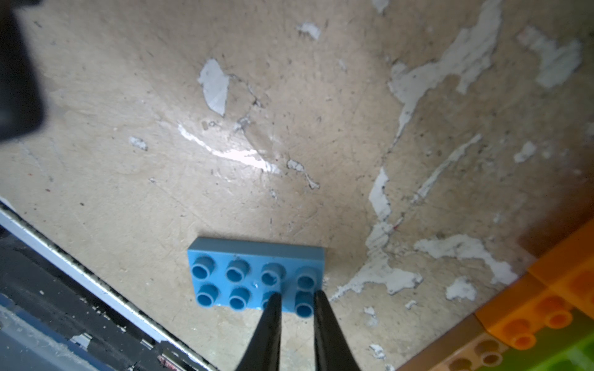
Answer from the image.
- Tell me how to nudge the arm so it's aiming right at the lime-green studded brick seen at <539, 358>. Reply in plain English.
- Adjust 10.5 cm to the right and 1.6 cm down.
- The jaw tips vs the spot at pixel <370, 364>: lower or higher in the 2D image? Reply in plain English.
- The jaw tips are higher in the 2D image.
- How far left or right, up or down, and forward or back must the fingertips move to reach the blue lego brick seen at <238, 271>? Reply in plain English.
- That's 2.6 cm to the left, 1.5 cm up and 0.4 cm forward.
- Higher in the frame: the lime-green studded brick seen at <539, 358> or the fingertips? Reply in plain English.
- The fingertips are higher in the frame.
